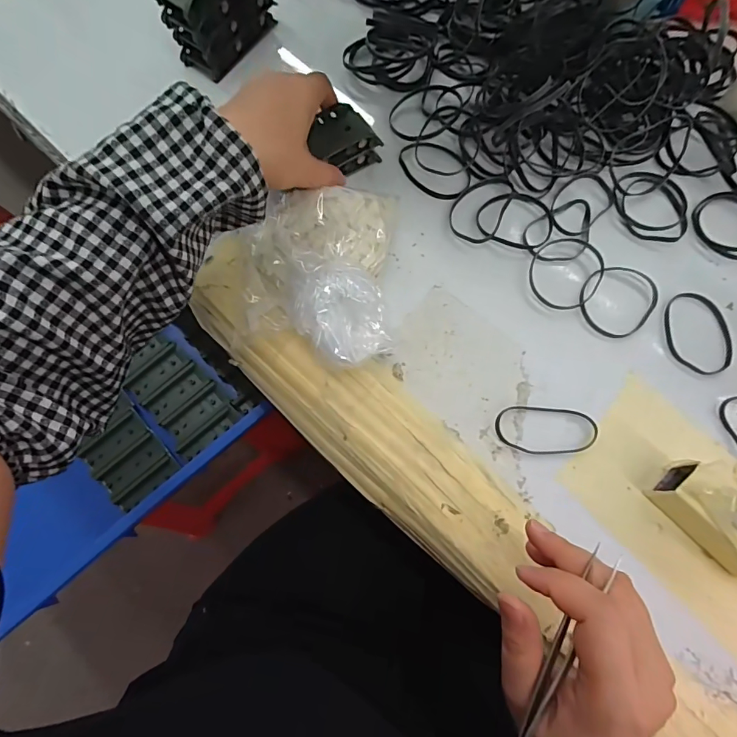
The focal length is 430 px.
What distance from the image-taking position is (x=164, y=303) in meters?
0.289

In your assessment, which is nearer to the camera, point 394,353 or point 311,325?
point 311,325

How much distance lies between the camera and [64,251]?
23.4cm

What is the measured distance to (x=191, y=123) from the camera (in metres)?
0.248

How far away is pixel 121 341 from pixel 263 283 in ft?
0.379

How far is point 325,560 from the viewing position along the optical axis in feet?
1.498

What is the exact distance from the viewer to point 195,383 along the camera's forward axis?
615mm

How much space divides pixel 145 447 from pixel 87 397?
32.5 cm

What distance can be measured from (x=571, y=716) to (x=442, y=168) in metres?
0.392

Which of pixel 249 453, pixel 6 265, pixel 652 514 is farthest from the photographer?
pixel 249 453

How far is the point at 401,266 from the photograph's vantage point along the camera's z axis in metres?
0.365

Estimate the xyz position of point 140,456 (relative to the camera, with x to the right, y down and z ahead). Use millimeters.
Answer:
(-319, 124, 570)

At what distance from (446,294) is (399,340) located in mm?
56

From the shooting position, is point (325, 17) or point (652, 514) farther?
point (325, 17)

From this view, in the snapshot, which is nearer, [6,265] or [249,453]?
[6,265]

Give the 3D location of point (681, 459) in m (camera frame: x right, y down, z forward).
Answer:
(0.225, 0.067, 0.319)

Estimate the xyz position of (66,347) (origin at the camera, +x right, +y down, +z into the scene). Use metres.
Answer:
(-0.179, -0.012, 0.242)

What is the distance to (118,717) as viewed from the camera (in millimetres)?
303

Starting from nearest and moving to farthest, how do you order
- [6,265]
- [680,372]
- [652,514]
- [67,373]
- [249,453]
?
[6,265]
[67,373]
[652,514]
[680,372]
[249,453]

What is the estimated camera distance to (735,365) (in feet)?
1.148

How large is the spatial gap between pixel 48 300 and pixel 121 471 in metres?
0.407

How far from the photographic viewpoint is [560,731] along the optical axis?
0.644ft

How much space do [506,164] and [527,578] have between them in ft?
1.113
